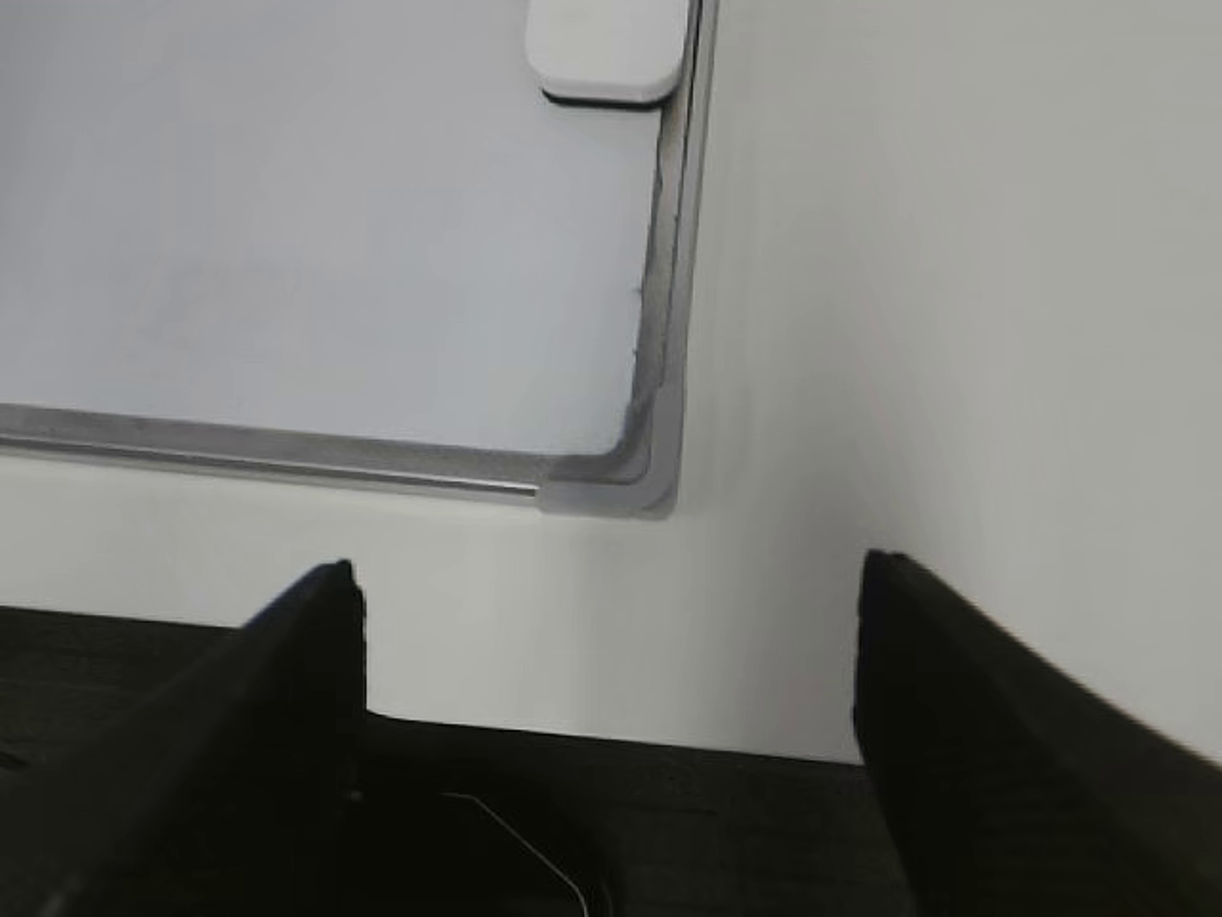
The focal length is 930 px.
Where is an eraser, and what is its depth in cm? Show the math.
Location: (606, 48)
Opposite edges: (526, 53), (684, 53)
Span in pixels = 684 − 526 = 158 px
True span ≈ 6.4 cm
Depth = focal length × true span ÷ span in pixels = 930 × 6.4 ÷ 158 = 37.7 cm
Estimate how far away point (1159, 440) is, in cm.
32.8
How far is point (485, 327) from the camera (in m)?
0.35
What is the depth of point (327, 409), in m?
0.35
